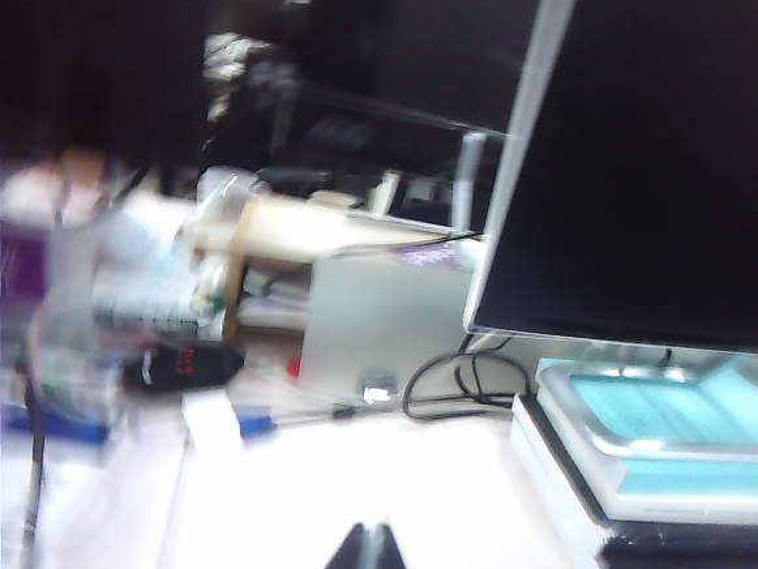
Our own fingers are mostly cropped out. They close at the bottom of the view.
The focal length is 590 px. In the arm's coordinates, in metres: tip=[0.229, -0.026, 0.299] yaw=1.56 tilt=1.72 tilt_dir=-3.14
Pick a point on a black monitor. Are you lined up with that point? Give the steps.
Black monitor: pixel (664, 175)
Spot straight below the gripper: below the image
Gap right in the image ≈ 0.176 m
Gap up in the image ≈ 0.361 m
Image right, in the arm's axes = (cos(yaw), sin(yaw)) = (cos(1.56), sin(1.56)) = (0.011, 1.000)
Image up, in the arm's axes = (-sin(yaw), cos(yaw)) = (-1.000, 0.011)
Move = gap right × image right + gap up × image up = 0.176 × (0.011, 1.000) + 0.361 × (-1.000, 0.011) = (-0.359, 0.180) m
Target = tip + move = (0.229, -0.026) + (-0.359, 0.180) = (-0.130, 0.154) m
Distance to move = √((-0.359)² + 0.180²) = 0.402 m
Lined up (within 0.02 m)? 0.402 ≥ 0.02, so no
